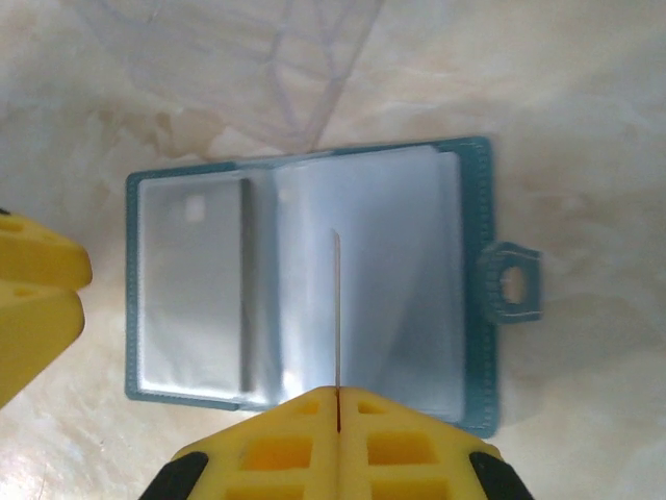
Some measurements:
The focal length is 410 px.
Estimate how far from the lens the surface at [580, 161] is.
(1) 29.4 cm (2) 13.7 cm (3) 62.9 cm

2

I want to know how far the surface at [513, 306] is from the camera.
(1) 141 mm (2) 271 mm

1

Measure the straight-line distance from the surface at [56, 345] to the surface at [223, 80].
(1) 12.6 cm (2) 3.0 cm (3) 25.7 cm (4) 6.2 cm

1

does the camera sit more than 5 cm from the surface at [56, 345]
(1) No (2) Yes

2

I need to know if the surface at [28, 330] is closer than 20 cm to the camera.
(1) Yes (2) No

1

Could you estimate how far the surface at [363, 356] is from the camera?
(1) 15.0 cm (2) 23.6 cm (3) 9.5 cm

1

